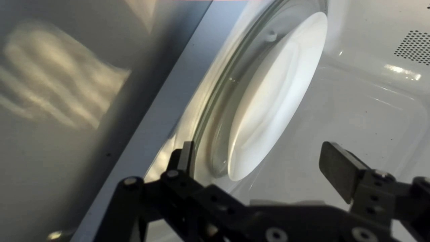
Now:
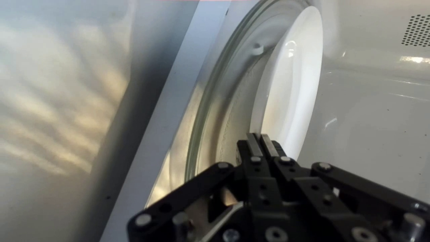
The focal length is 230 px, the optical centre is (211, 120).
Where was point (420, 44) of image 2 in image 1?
[409, 57]
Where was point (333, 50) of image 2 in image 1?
[333, 47]
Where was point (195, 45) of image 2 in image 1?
[217, 21]
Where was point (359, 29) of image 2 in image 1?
[361, 32]
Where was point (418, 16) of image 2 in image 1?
[416, 31]
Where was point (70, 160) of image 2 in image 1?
[81, 114]
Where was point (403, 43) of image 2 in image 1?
[395, 54]
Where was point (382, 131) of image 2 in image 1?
[356, 130]
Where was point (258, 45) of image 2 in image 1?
[273, 32]
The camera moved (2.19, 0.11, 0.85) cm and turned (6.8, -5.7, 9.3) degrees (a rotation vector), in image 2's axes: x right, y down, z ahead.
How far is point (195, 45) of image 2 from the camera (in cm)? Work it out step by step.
Match in image 1: (217, 21)
Lens distortion: small
Without the rotation = (217, 21) rotated by (-6.8, 5.7, -9.3) degrees = (226, 50)
Parallax in x = 226 - 195 = 31 px
Pixels from centre = 226 - 211 = 15 px
Depth = (focal length * move right - pixels from centre * move ahead) / parallax = (230 * 2.19 - 15 * 0.85) / 31 = (503.7 - 12.75) / 31 = 490.95 / 31 = 15.8 cm
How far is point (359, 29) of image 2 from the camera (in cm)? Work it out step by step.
Match in image 1: (361, 32)
Lens distortion: small
Without the rotation = (361, 32) rotated by (-6.8, 5.7, -9.3) degrees = (373, 32)
Parallax in x = 373 - 359 = 14 px
Pixels from centre = 373 - 211 = 162 px
Depth = (focal length * move right - pixels from centre * move ahead) / parallax = (230 * 2.19 - 162 * 0.85) / 14 = (503.7 - 137.7) / 14 = 366 / 14 = 26.1 cm
